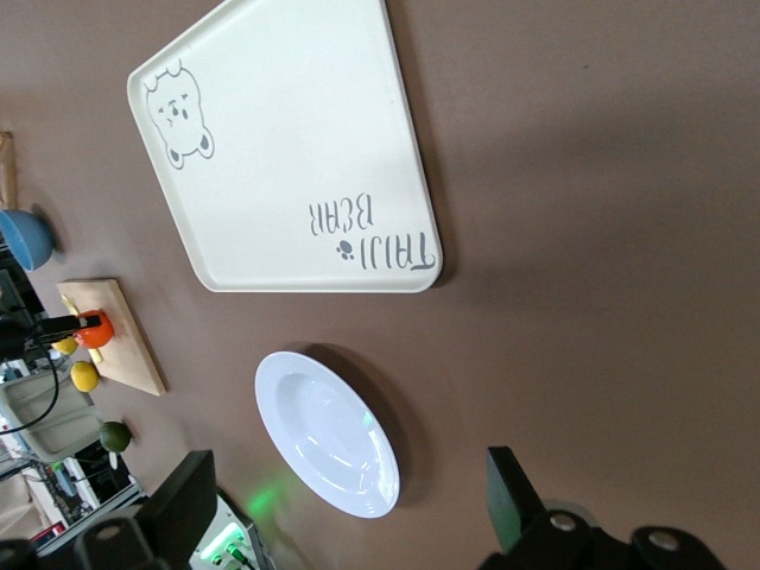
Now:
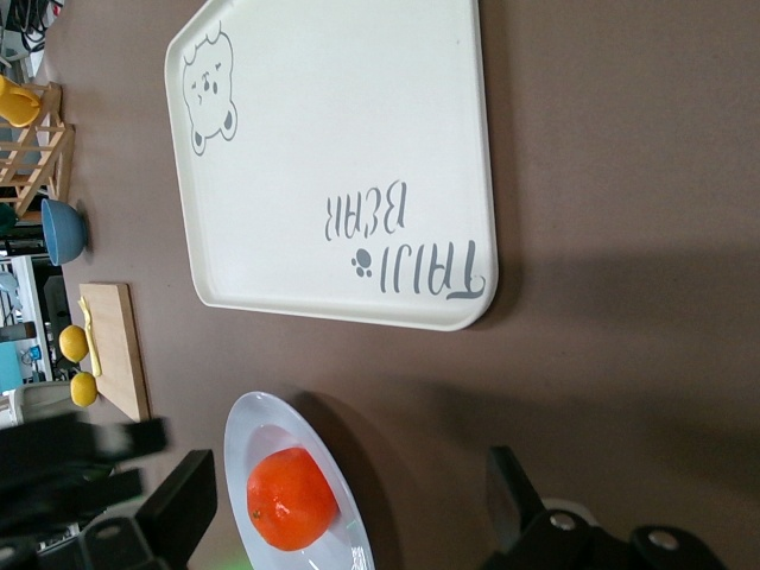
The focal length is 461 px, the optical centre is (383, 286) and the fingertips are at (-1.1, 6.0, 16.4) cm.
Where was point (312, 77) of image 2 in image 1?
[279, 114]
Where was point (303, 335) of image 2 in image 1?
[305, 306]
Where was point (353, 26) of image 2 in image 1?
[308, 80]
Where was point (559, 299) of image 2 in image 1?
[482, 264]
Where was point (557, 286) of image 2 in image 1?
[481, 256]
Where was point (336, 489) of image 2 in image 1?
[355, 406]
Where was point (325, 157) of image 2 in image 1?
[302, 175]
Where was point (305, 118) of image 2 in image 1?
[278, 145]
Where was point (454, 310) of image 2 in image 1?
[417, 278]
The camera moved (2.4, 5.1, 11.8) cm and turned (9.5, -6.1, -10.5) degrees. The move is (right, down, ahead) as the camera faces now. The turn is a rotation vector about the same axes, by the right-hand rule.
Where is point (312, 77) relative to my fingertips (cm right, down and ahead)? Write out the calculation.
Match in image 1: (279, 114)
Lens distortion: small
Corrected for the turn = (279, 114) rotated by (-9.5, 6.1, 10.5) degrees = (357, 188)
Disparity in y = 188 - 77 = 111 px
Pixels from centre = 188 - 286 = -98 px
Depth = (focal length × move down - pixels from centre × move ahead) / disparity = (461 × 5.1 - (-98) × 11.8) / 111 = (2351.1 - (-1156.4)) / 111 = 3507.5 / 111 = 31.6 cm
Right of the camera = (x - centre x) × depth / focal length = (312 - 383) × 31.6 / 461 = -4.9 cm
Down from the camera = (y - centre y) × depth / focal length = (77 - 286) × 31.6 / 461 = -14.3 cm
From the fingertips = (right, down, depth) - fingertips = (-4.9, -14.3, 31.6) - (-1.1, 6.0, 16.4) = (-3.8, -20.3, 15.2) cm
Is that point where the fingertips would close? no
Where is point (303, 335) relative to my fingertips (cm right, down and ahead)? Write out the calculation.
Match in image 1: (305, 306)
Lens distortion: small
Corrected for the turn = (305, 306) rotated by (-9.5, 6.1, 10.5) degrees = (344, 372)
Disparity in x = 344 - 303 = 41 px
Pixels from centre = 344 - 383 = -39 px
Depth = (focal length × move right - pixels from centre × move ahead) / disparity = (461 × 2.4 - (-39) × 11.8) / 41 = (1106.4 - (-460.2)) / 41 = 1566.6 / 41 = 38.2 cm
Right of the camera = (x - centre x) × depth / focal length = (303 - 383) × 38.2 / 461 = -6.6 cm
Down from the camera = (y - centre y) × depth / focal length = (335 - 286) × 38.2 / 461 = 4.1 cm
From the fingertips = (right, down, depth) - fingertips = (-6.6, 4.1, 38.2) - (-1.1, 6.0, 16.4) = (-5.5, -1.9, 21.8) cm
Is that point where the fingertips would close? no
